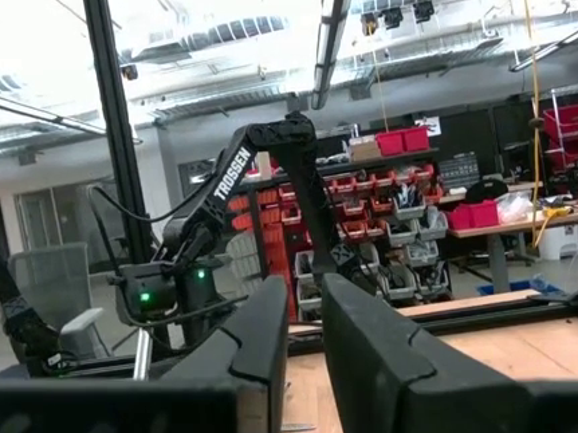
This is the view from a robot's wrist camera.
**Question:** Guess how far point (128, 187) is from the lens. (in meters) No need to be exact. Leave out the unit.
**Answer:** 0.73

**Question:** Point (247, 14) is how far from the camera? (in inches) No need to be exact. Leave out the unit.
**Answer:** 130

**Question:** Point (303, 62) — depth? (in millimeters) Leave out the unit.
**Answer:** 4322

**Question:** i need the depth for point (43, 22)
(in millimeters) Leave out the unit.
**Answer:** 2999

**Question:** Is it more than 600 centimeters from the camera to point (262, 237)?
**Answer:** no

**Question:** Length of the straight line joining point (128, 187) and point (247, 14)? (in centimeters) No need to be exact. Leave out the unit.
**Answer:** 296

